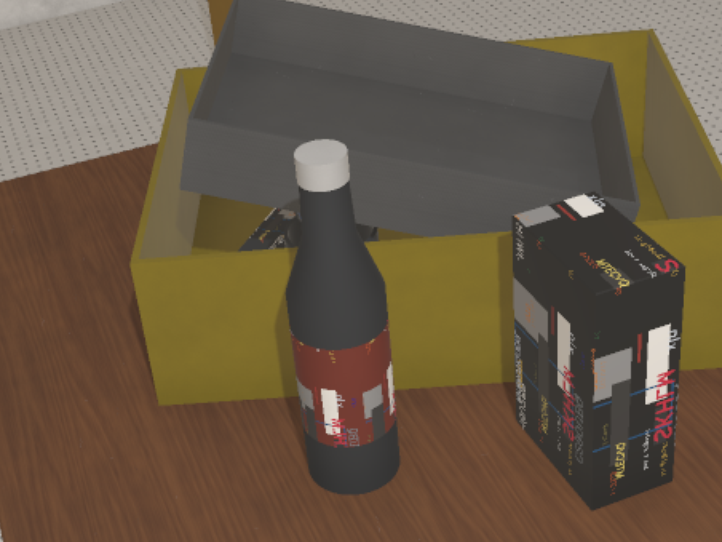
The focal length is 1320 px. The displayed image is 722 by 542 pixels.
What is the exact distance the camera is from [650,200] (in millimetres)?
1100

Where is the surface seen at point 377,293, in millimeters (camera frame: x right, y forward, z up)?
(10, 777, -13)

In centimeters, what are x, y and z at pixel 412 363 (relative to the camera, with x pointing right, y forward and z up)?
(3.6, 91.4, -6.4)

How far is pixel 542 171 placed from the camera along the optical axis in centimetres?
100.2

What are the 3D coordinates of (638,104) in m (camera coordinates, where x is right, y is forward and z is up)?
(0.236, 1.135, 0.142)

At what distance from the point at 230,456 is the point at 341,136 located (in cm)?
26.0

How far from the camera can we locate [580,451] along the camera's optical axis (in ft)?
2.639

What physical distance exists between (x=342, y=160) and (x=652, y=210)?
43.3cm

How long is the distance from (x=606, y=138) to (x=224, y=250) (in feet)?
1.050

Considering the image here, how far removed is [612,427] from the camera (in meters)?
0.784

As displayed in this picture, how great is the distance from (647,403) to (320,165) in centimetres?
24.1

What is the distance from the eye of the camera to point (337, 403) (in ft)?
2.628

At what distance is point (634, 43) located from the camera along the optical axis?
1103mm

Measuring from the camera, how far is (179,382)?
0.920 m

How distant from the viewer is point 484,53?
3.465ft

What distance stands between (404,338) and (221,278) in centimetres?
13.2

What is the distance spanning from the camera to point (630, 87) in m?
1.125
